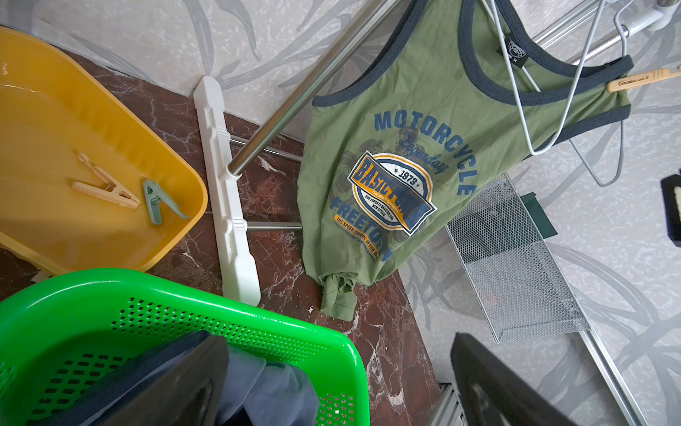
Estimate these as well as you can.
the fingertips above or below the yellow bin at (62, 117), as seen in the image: below
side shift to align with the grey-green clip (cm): left: 24.0
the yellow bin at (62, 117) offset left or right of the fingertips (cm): left: 32.7
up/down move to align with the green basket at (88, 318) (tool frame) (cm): down: 8.2
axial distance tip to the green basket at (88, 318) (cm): 8.3
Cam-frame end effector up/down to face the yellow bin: up
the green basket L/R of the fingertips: left
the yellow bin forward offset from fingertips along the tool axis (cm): 23.7
